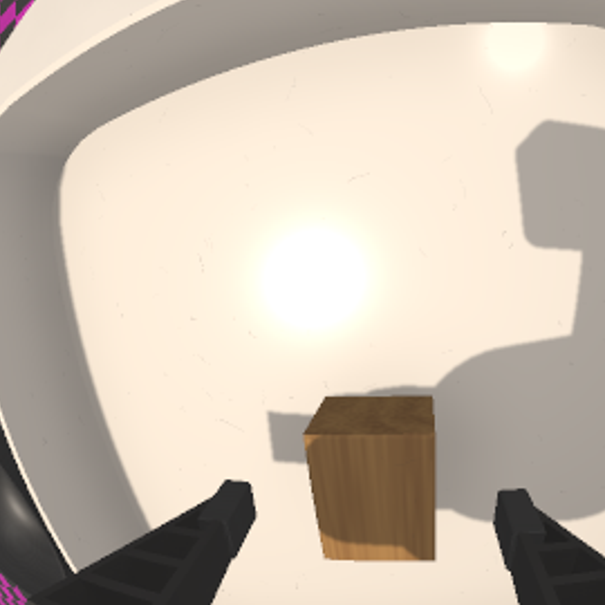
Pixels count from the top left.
Is point x=63, y=211 at a shallower depth than the bin seen at x=404, y=243? Answer yes or no.
No
Determine whether point x=59, y=319 is located at a distance greater than 400 millimetres from the camera. Answer yes or no.
No
How far into the scene is the block seen at x=373, y=478, counting from the camera, in millimeters? Just the number.
126
